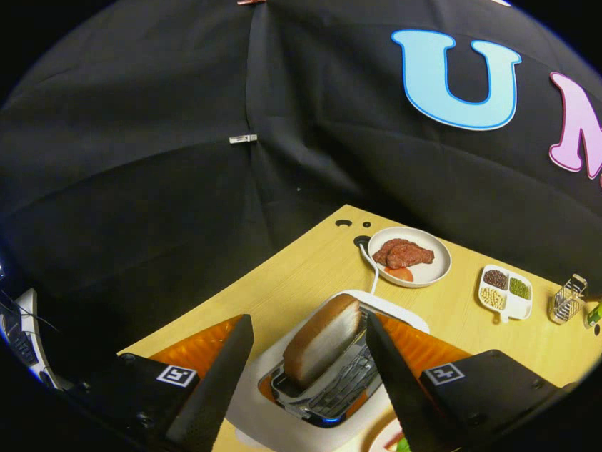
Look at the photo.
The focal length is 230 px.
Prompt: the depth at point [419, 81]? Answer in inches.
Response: 17 in

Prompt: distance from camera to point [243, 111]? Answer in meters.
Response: 0.67 m

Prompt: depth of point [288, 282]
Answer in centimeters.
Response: 48 cm

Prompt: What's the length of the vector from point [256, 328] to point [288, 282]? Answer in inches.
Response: 5 in

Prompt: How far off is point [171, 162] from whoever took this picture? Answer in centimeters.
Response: 57 cm

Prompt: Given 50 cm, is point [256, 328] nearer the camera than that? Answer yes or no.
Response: Yes

